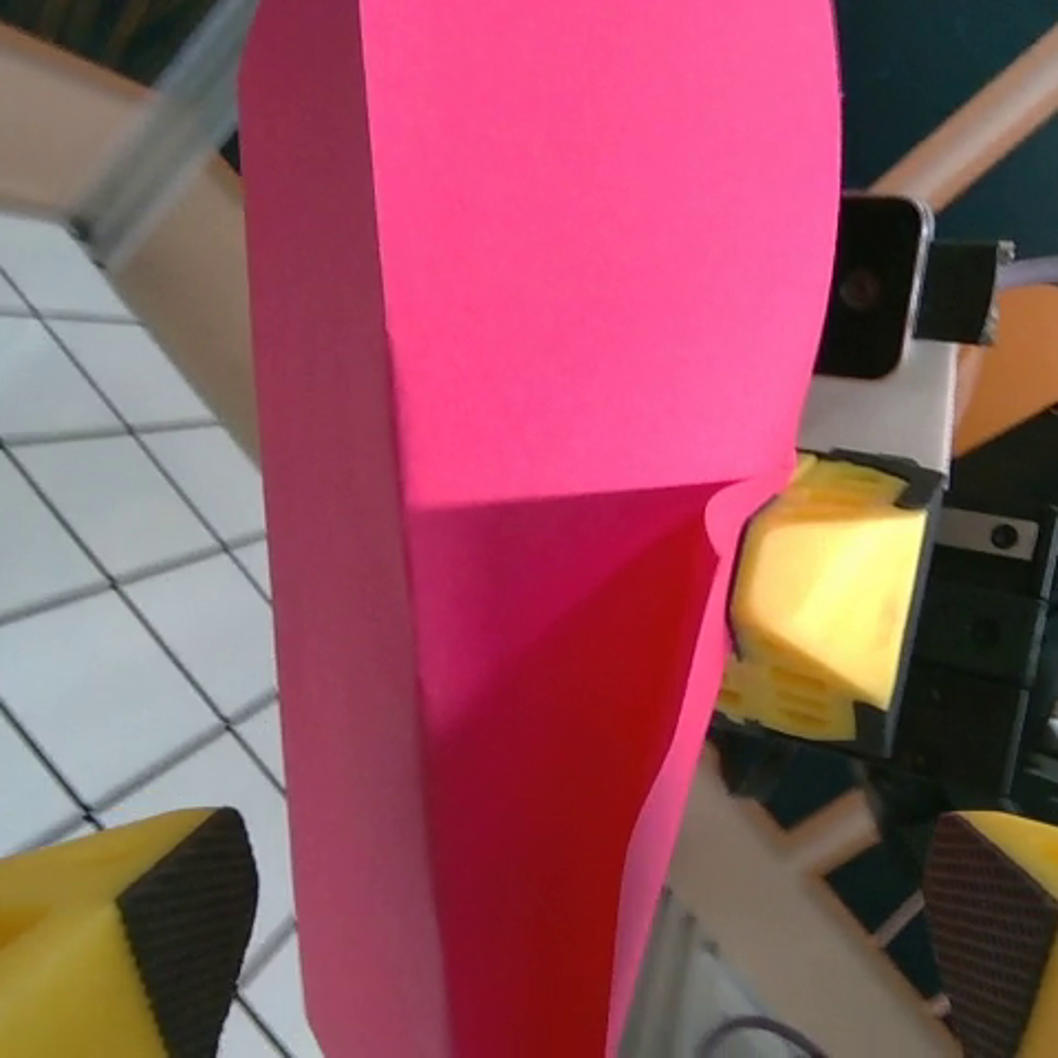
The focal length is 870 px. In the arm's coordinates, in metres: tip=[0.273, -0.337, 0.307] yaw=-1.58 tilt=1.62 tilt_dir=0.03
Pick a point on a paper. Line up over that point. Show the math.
Paper: pixel (545, 221)
Spot straight below the gripper: (590, 851)
Error right in the picture ≈ -0.049 m
Error up in the picture ≈ 0.022 m
Picture right, in the arm's axes = (cos(yaw), sin(yaw)) = (cos(-1.58), sin(-1.58)) = (-0.009, -1.000)
Picture up, in the arm's axes = (-sin(yaw), cos(yaw)) = (1.000, -0.009)
Move = error right × picture right + error up × picture up = -0.049 × (-0.009, -1.000) + 0.022 × (1.000, -0.009) = (0.022, 0.049) m
Target = tip + move = (0.273, -0.337) + (0.022, 0.049) = (0.295, -0.288) m
Length of the move = √(0.022² + 0.049²) = 0.054 m
Lined up before moving (within 0.02 m)? 0.054 ≥ 0.02, so no
